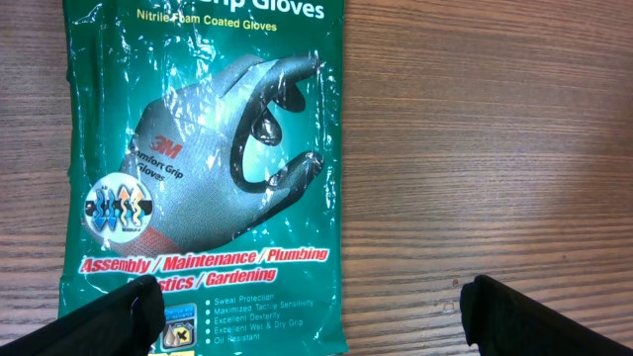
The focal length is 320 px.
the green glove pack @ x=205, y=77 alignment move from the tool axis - 2.1 in to the left, then 1.9 in up
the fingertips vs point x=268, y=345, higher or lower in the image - higher
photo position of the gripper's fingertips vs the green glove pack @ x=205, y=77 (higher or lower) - lower
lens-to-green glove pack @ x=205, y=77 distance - 6.0 in
